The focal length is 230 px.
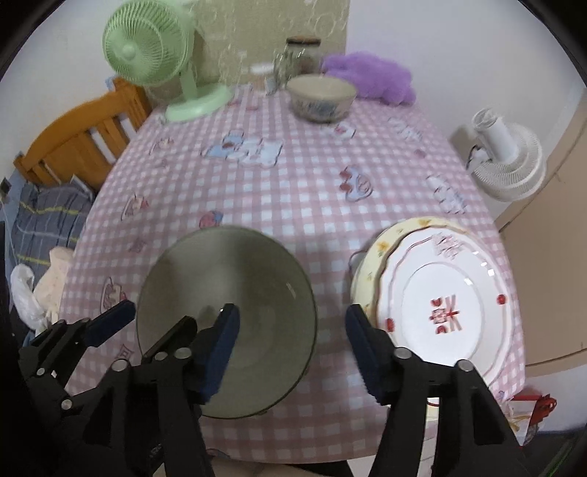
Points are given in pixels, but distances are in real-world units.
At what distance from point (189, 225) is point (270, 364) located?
7.90 inches

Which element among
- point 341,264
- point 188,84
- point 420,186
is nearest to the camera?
point 341,264

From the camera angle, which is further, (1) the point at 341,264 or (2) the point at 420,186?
(2) the point at 420,186

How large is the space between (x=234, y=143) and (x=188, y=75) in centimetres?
24.5

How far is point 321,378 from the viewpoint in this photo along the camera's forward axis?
0.185 meters

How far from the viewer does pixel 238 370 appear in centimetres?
14.4

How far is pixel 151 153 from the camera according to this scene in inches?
13.40

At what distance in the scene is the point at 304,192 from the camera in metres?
0.283

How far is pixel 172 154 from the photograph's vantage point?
1.093 feet

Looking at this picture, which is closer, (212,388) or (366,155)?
(212,388)

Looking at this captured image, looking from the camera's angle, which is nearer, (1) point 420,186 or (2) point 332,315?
(2) point 332,315

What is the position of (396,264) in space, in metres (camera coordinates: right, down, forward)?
(0.091, 0.011, 0.183)

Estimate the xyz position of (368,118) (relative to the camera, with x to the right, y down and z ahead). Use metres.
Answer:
(0.154, -0.266, 0.376)

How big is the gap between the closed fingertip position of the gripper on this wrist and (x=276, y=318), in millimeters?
27

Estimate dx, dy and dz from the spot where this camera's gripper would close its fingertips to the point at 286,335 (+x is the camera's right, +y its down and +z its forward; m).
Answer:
(-0.005, 0.019, 0.013)

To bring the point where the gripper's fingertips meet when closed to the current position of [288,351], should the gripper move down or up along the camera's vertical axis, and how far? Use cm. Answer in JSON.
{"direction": "down", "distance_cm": 2.8}

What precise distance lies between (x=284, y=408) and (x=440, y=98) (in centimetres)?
80.6

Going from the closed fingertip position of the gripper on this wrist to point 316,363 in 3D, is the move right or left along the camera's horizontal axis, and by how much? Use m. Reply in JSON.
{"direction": "right", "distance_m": 0.022}

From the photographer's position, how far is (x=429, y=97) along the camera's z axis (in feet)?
1.502

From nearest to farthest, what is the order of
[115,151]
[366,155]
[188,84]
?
[366,155]
[188,84]
[115,151]

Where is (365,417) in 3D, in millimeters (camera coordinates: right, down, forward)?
(71, 158, 164)

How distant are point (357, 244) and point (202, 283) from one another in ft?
0.555

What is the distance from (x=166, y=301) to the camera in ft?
0.486

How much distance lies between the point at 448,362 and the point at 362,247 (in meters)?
0.158

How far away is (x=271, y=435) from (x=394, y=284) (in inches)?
7.07

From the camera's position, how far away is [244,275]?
0.162m

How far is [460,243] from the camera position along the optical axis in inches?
7.63
